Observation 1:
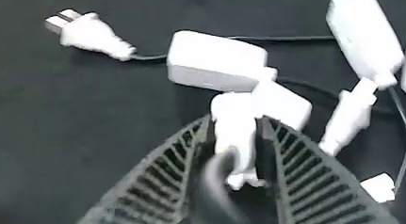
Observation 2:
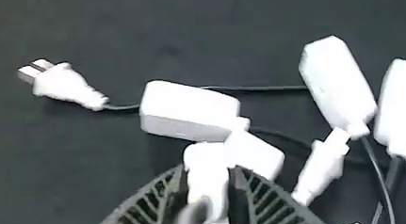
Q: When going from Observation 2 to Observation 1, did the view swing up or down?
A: down
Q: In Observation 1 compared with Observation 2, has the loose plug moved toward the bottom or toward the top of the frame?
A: toward the top
